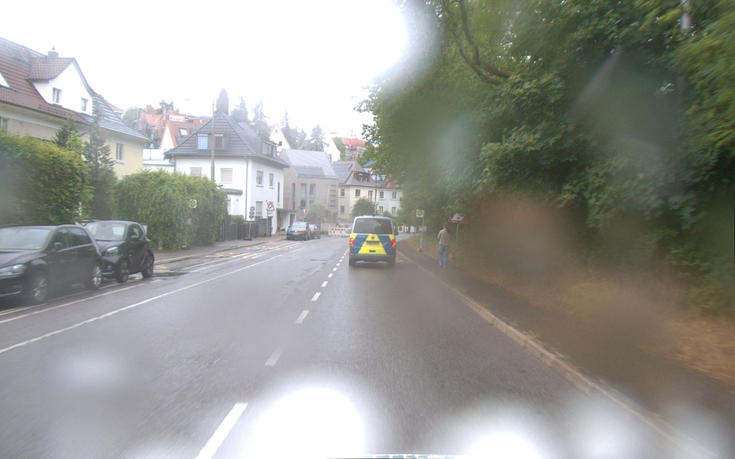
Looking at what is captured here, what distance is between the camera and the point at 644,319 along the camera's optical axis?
8.61 meters

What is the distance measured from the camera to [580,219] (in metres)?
16.2

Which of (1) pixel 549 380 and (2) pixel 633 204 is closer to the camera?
(1) pixel 549 380

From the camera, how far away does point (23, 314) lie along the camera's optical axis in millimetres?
10613

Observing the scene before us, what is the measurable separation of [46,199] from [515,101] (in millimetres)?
13836

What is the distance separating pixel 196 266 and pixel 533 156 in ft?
44.5

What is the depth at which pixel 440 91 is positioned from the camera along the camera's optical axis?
33303 mm

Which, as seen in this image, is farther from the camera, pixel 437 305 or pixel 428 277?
pixel 428 277

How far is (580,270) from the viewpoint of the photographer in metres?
14.2

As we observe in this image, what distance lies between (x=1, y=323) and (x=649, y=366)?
932 centimetres

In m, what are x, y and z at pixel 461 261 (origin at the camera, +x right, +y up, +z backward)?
(3.41, -1.31, -23.86)

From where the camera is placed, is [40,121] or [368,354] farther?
[40,121]

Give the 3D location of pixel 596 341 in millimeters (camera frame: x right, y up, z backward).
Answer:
(2895, -1435, -8035)

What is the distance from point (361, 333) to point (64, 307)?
605 centimetres

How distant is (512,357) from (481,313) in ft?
12.7

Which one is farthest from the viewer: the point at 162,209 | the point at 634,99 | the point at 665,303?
the point at 162,209

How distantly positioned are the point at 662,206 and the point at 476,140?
7.96 meters

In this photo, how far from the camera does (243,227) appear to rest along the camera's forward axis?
165ft

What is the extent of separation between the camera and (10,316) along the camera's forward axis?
10.4 meters

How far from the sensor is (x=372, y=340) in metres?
8.63

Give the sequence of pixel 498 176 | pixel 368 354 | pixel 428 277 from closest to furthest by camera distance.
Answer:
pixel 368 354 < pixel 498 176 < pixel 428 277

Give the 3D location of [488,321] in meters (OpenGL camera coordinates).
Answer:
(1.96, -1.56, -10.52)

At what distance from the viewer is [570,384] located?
6372mm
